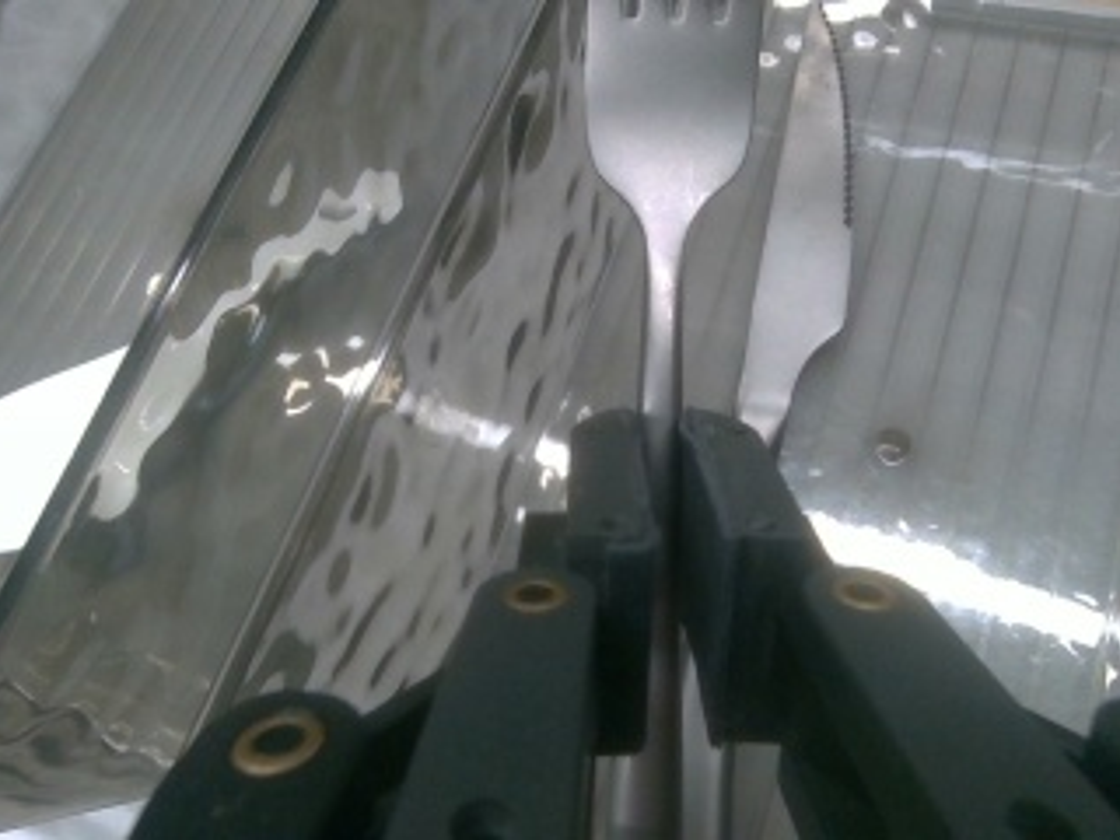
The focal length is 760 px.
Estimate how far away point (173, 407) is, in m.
0.119
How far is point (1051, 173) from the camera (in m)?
0.180
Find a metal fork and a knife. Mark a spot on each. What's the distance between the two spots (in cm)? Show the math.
Metal fork: at (673, 120), depth ≈ 10.8 cm
Knife: at (810, 264), depth ≈ 18.3 cm
Difference in the image plane ≈ 4.1 cm
Depth difference = 18.3 - 10.8 = 7.5 cm
Distance = √(difference in the image plane² + depth difference²) = √(4.1² + 7.5²) = 8.5 cm
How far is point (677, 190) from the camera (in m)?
0.108
